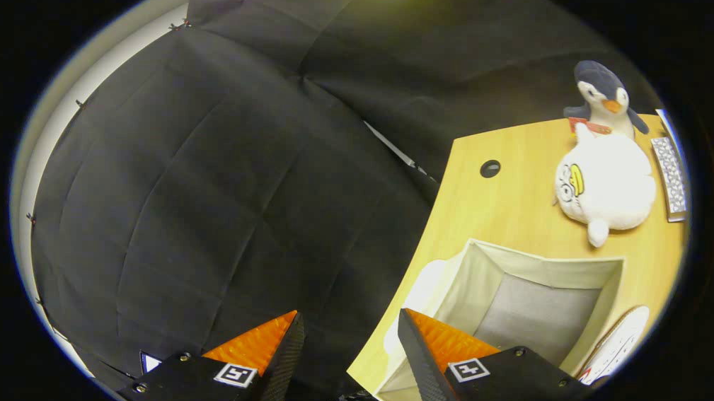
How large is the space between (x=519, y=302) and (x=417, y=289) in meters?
0.284

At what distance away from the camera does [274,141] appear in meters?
0.769

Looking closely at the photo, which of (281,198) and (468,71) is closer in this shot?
(468,71)

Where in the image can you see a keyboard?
(671, 177)

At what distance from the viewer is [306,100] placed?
83.2 cm

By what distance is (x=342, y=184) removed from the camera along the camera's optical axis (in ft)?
2.756

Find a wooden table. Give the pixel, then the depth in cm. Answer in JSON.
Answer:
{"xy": [511, 197], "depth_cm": 47.4}

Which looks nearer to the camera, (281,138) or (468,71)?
(468,71)

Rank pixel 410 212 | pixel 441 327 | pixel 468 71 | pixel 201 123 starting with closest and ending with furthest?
pixel 441 327
pixel 468 71
pixel 201 123
pixel 410 212

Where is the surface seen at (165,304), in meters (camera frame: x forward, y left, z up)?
(0.527, 0.683, -0.402)

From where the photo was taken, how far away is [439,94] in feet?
1.965

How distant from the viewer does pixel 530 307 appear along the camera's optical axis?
27.4 cm

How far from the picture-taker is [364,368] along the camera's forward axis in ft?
1.522

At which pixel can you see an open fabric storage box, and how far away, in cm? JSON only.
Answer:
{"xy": [527, 303], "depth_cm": 28.2}

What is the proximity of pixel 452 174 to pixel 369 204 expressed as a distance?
0.332 meters

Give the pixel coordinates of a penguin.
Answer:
(604,99)

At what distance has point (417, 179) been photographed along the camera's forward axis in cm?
98.3

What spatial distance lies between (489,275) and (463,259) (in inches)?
3.60

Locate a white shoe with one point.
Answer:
[618,346]

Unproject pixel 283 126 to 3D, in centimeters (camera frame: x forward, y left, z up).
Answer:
(77.7, 26.2, 31.2)

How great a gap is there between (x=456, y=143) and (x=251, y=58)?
3.024 feet

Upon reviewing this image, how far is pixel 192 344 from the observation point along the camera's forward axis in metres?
0.537
